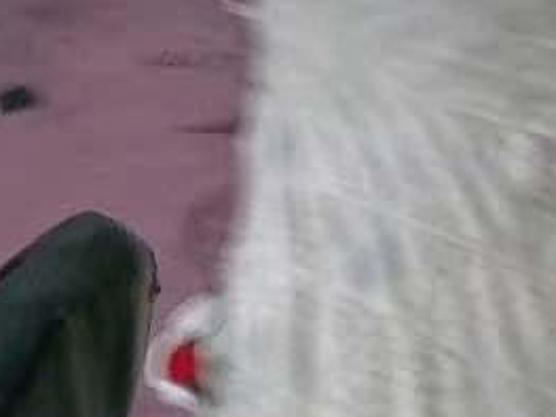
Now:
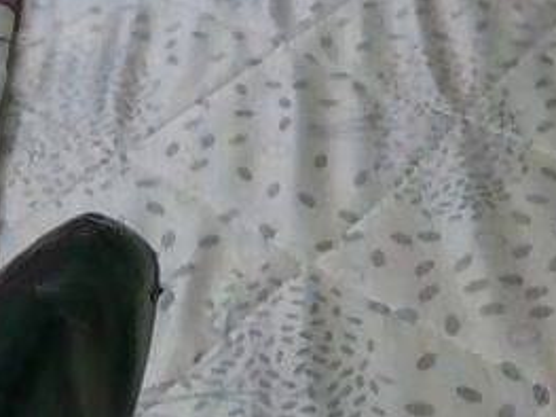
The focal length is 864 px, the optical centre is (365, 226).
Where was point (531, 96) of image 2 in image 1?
out of view
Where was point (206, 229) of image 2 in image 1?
out of view
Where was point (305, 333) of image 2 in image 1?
out of view
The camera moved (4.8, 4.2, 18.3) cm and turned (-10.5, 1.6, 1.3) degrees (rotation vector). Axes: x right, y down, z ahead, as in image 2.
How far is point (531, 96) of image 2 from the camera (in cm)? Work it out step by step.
In image 1: out of view, so can't triangulate
Estimated depth ≈ 37.8 cm
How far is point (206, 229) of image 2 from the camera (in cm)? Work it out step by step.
In image 1: out of view, so can't triangulate
Estimated depth ≈ 32.0 cm
